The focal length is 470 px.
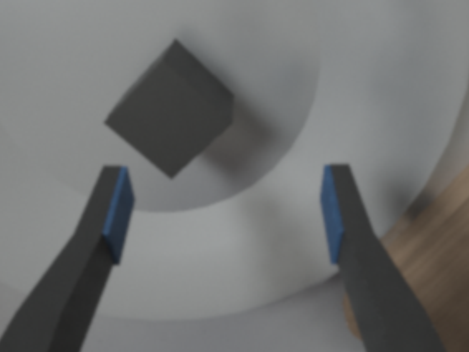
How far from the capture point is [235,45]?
0.195 meters

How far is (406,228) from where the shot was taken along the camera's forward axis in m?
0.241

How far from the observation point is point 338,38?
0.625 ft

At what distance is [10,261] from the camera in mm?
231

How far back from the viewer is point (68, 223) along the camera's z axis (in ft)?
0.767

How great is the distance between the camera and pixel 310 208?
22.3cm

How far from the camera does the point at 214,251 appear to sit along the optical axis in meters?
0.237

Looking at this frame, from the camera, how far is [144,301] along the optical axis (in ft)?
0.793

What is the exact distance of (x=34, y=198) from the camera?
8.98 inches
